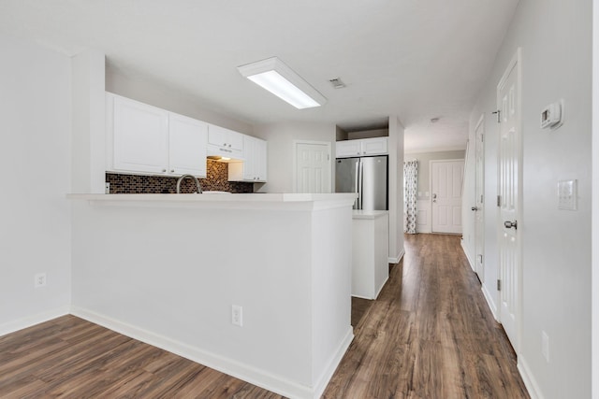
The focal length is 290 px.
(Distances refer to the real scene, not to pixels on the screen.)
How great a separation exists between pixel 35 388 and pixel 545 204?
286cm

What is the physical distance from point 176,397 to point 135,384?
11.7 inches

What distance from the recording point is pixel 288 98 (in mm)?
3348

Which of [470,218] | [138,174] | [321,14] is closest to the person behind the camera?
[321,14]

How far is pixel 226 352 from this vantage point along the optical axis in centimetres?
176

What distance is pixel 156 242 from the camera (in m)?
2.04

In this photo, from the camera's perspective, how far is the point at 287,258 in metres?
1.54

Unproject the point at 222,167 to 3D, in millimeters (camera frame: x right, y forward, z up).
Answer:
(-1234, 4637, 509)

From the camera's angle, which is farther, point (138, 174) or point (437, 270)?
point (437, 270)

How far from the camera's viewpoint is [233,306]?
1.72m

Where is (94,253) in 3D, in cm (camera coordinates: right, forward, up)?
(-174, 246, -46)

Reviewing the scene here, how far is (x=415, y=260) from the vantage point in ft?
16.0

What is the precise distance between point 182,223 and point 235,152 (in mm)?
2606

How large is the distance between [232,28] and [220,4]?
0.27 m

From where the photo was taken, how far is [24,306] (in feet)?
7.77

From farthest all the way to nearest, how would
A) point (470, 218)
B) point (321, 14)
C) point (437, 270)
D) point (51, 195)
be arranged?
point (470, 218) > point (437, 270) > point (51, 195) > point (321, 14)

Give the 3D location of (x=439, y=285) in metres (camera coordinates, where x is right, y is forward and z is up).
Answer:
(1.67, 3.46, -1.03)

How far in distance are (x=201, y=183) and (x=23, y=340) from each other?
250cm

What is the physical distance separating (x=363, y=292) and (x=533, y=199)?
75.1 inches

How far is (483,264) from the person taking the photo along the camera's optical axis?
10.6ft

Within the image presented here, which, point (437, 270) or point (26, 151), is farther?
point (437, 270)

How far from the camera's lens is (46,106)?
8.12 ft

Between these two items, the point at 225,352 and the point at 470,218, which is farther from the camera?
the point at 470,218
